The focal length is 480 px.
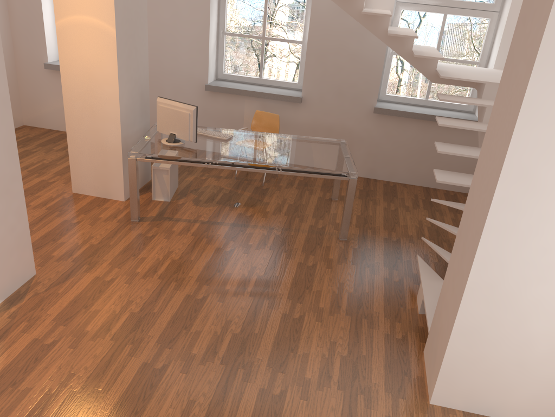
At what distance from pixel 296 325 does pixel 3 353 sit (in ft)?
6.61

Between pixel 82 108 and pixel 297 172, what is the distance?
2.35 m

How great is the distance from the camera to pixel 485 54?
6.08m

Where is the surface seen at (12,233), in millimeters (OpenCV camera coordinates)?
(-1993, 185, 3611)

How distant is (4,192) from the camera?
3.45 meters

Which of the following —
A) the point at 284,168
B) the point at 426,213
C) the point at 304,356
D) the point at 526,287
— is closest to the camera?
the point at 526,287

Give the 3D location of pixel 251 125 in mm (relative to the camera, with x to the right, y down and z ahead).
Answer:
(-342, -1082, 6253)

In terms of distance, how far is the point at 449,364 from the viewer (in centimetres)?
295

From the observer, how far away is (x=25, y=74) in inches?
279

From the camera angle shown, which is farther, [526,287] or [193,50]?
[193,50]

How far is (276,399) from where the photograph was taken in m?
3.02

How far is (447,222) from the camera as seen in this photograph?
5.61m

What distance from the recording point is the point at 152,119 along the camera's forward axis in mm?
6971

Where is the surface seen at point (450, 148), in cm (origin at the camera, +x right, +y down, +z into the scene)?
(161, -56, 446)

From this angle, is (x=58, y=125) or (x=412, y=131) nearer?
(x=412, y=131)

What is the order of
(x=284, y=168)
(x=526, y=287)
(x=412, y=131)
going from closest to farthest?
1. (x=526, y=287)
2. (x=284, y=168)
3. (x=412, y=131)

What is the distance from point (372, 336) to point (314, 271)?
3.05 ft

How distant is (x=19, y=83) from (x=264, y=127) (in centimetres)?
390

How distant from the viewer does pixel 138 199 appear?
488cm

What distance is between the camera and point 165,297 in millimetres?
3848

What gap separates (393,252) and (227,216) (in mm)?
1785

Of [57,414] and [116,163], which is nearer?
[57,414]

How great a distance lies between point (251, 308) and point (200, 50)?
13.1 feet
